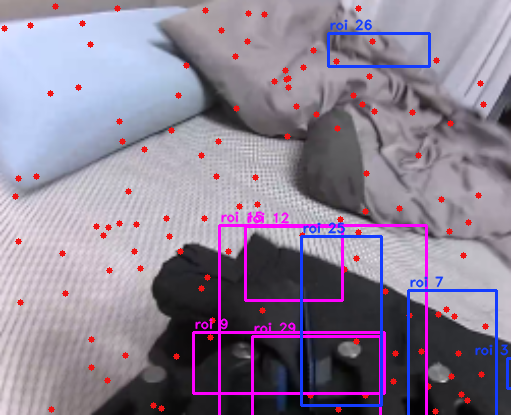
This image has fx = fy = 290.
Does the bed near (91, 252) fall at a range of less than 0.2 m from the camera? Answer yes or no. No.
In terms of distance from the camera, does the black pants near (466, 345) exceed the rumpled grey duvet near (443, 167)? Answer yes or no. No.
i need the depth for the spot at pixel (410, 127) Around 0.546 m.
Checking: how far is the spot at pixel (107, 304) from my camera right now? Around 0.240 m.
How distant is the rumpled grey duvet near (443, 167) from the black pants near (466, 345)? Around 0.384 m.
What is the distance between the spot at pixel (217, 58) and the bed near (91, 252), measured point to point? Around 0.419 m.
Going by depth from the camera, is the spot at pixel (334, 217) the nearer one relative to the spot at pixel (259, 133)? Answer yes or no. Yes.
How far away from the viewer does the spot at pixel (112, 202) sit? Around 0.342 m.
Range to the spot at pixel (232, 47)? Around 0.529 m.
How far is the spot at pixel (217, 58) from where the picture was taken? Around 0.506 m.
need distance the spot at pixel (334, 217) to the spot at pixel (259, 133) Around 0.236 m.
